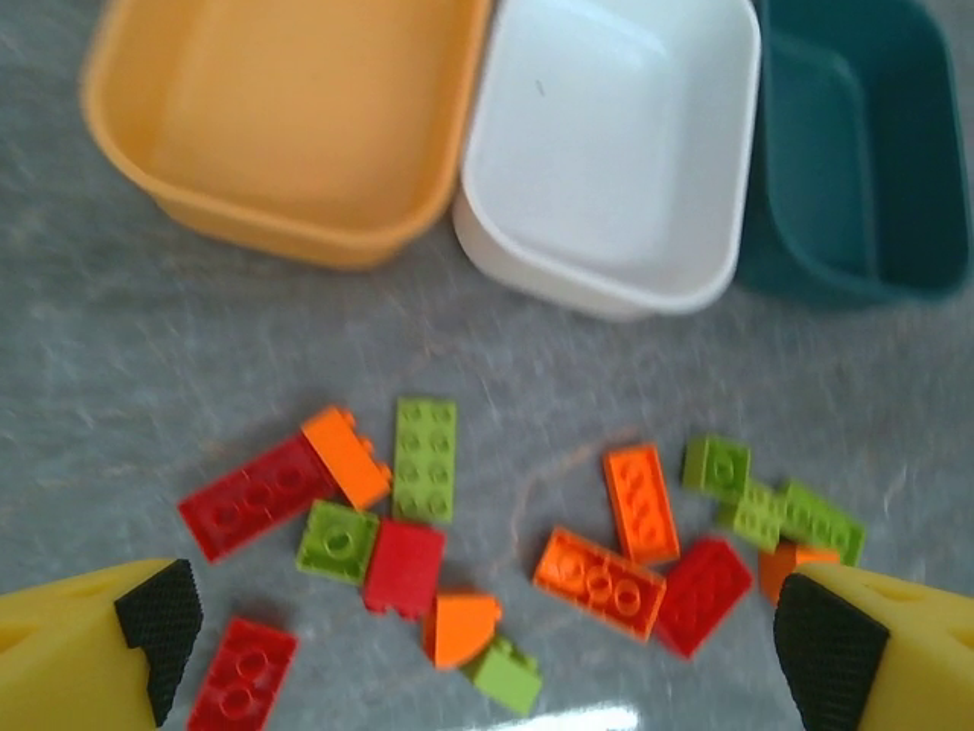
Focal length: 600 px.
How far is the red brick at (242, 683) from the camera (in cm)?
26.7
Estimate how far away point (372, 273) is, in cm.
34.0
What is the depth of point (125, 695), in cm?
7.7
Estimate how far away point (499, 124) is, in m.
0.381
